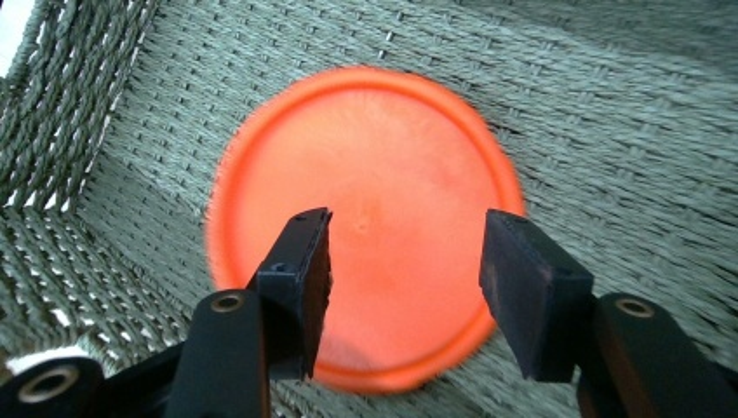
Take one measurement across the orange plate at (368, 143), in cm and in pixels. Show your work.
Actual size ≈ 15.4 cm
Edge pixels: (256, 115), (489, 332)
Size in pixels = √((489 - 256)² + (332 - 115)²) = 318 px
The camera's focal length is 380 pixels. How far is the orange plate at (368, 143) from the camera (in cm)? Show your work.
Depth = focal length × actual size / size in pixels = 380 × 15.4 / 318 = 18.4 cm
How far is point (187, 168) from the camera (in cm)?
25.2
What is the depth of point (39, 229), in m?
0.25
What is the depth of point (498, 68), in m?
0.18
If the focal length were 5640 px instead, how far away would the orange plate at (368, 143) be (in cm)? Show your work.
Depth = focal length × actual size / size in pixels = 5640 × 15.4 / 318 = 273.1 cm
